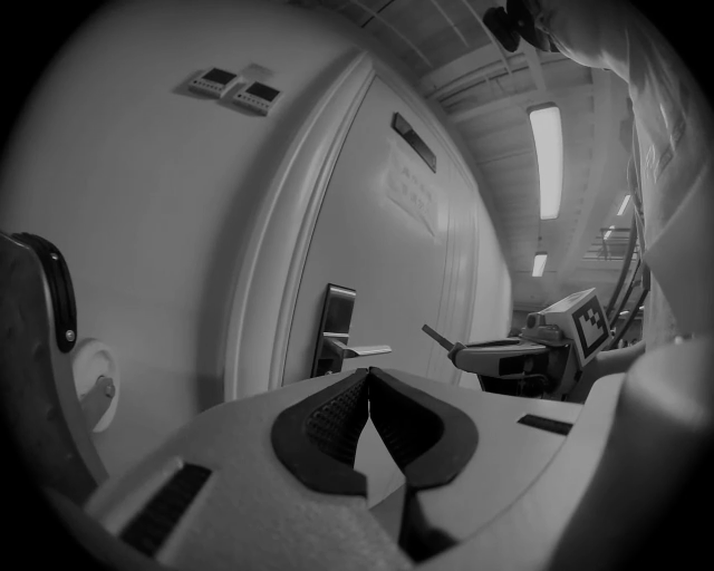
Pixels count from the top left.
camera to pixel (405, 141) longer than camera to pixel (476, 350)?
Yes.
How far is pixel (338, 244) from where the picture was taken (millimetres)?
Around 358 mm.
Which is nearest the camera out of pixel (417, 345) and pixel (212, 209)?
Pixel (212, 209).
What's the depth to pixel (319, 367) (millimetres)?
Around 325 mm.
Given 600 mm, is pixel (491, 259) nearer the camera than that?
No.
